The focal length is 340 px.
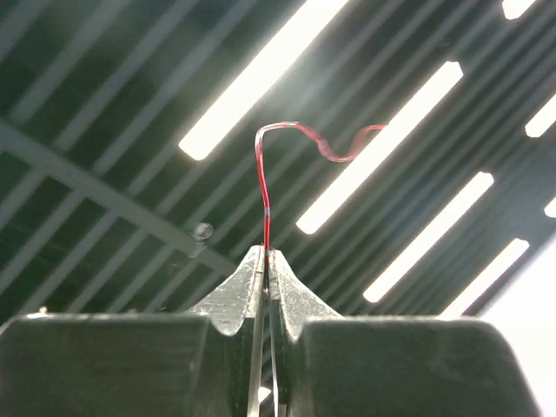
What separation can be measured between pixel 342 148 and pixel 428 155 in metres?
0.590

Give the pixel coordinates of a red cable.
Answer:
(265,201)

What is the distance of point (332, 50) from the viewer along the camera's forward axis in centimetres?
165.9

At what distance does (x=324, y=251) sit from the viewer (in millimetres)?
1941

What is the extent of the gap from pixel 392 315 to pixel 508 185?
1.247m

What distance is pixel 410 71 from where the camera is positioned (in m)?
1.769

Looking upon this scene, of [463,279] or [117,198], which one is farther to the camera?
[463,279]

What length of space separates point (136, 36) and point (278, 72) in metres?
0.601

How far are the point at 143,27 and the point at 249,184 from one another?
0.840 metres

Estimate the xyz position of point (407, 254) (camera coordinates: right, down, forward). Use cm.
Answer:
(89.1, 28.4, 222.8)

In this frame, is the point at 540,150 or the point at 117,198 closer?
the point at 117,198

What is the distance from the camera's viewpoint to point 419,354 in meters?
0.032

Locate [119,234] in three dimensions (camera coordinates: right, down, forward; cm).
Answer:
(-73.5, 11.3, 164.5)

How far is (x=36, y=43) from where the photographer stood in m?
1.300

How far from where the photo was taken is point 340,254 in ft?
6.600

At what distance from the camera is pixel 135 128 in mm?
1474

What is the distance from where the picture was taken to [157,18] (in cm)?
139.0

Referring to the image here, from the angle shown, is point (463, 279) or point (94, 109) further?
point (463, 279)
